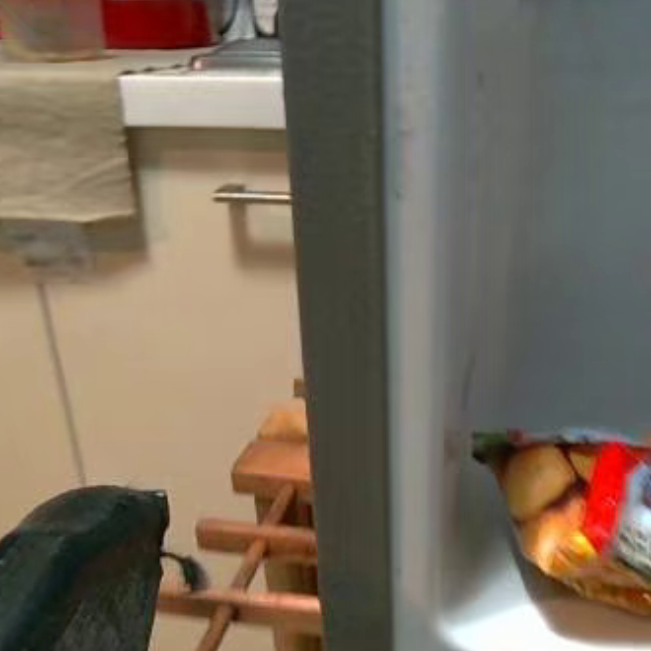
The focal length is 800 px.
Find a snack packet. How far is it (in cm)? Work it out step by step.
Position in the image: (606, 509)
Opposite edges: (605, 434), (625, 608)
Size in pixels = sqrt((625 - 605)^2 + (608 - 434)^2) = 175 px
Physical size ≈ 5.2 cm
Depth = focal length * physical size / size in pixels = 800 * 5.2 / 175 = 23.8 cm
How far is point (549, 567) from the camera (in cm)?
23.0
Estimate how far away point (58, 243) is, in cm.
70.2
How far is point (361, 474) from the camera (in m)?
0.22
